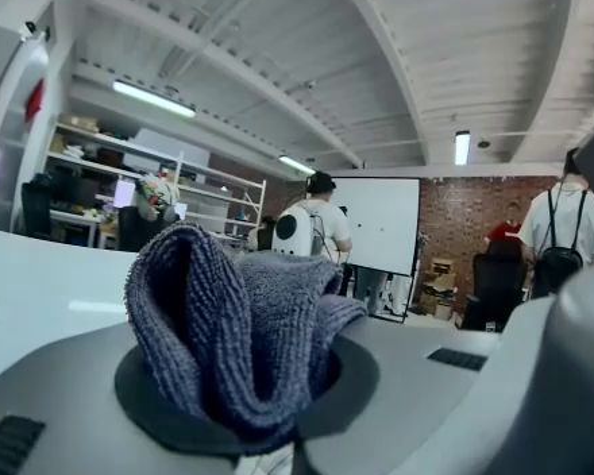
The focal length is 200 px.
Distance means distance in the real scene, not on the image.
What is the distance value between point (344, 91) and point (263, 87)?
1.080m

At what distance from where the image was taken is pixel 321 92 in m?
2.367

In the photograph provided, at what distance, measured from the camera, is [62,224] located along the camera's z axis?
4.967 ft

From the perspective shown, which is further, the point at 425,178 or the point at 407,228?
the point at 425,178

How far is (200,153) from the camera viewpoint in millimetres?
3854

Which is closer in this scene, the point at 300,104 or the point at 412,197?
the point at 412,197

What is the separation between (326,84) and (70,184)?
3528 millimetres

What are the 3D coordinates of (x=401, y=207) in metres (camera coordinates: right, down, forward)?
(1.016, -0.259, 1.959)

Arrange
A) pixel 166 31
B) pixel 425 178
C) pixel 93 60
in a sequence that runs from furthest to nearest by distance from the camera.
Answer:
pixel 425 178 > pixel 93 60 > pixel 166 31

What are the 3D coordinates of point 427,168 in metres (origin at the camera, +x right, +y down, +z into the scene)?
(3.092, -1.449, 4.429)

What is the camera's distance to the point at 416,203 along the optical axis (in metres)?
1.885

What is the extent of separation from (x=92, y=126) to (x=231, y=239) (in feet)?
9.392

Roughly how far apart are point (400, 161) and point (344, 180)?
3.296 m

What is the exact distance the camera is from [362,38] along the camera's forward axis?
4.638 ft

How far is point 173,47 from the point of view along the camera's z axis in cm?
139.5

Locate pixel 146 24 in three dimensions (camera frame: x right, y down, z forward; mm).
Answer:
(-1249, -1915, 868)

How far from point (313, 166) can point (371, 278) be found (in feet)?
11.026

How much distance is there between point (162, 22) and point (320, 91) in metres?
2.087

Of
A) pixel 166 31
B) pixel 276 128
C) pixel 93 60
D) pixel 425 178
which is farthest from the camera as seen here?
pixel 425 178

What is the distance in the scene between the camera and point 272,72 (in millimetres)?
1986

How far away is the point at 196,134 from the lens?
3.268m

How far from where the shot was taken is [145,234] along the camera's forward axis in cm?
127.1
